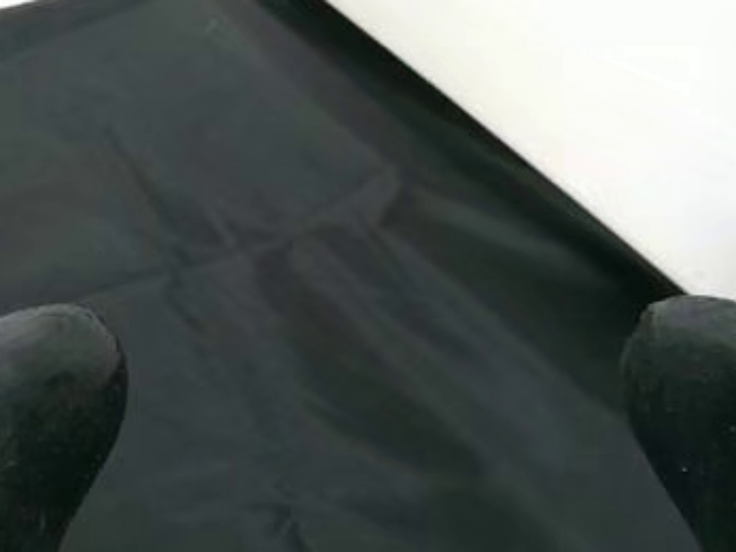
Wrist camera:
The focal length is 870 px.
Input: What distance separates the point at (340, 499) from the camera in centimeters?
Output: 28.3 cm
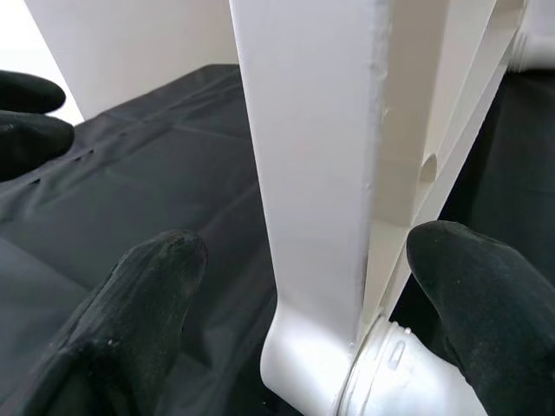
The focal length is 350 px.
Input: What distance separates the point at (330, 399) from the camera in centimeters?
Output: 13.6 cm
